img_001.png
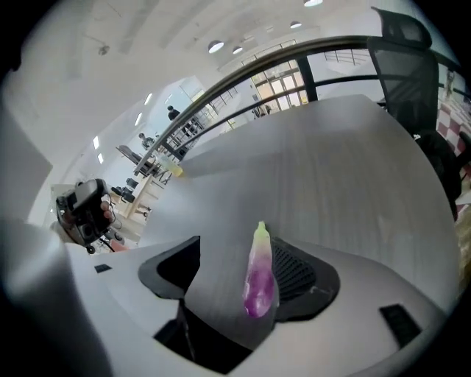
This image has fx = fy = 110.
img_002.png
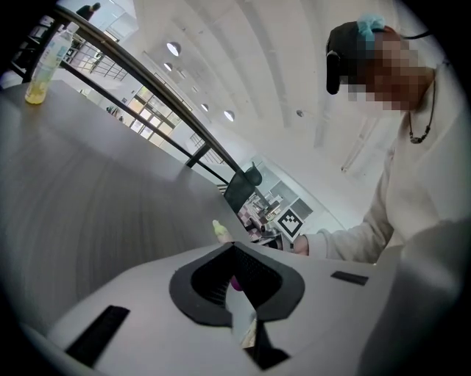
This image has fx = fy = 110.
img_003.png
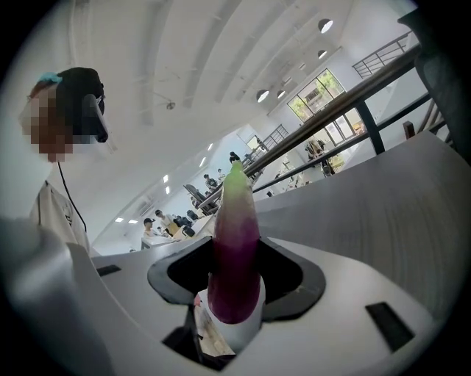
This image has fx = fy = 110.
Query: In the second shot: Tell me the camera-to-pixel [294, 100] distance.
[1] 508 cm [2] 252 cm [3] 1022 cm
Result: 2
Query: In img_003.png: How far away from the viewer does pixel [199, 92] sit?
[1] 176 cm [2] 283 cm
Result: 2
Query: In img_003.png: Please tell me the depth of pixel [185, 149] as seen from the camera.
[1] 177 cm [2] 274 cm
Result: 2
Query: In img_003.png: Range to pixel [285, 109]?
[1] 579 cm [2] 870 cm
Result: 1
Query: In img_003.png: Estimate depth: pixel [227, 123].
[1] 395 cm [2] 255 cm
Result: 1
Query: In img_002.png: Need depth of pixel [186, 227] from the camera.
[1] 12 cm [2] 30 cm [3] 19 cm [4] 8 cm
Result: 2
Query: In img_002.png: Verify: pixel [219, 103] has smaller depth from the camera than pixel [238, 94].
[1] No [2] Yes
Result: 1
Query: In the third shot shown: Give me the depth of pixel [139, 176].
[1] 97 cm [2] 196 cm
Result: 2
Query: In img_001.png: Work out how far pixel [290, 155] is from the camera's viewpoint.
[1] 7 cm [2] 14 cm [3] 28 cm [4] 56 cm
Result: 3
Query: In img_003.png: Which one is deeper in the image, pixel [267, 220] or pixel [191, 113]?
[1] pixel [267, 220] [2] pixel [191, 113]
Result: 2
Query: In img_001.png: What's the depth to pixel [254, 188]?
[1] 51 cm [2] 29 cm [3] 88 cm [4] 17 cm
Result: 2
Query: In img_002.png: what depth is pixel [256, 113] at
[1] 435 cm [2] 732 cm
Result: 1
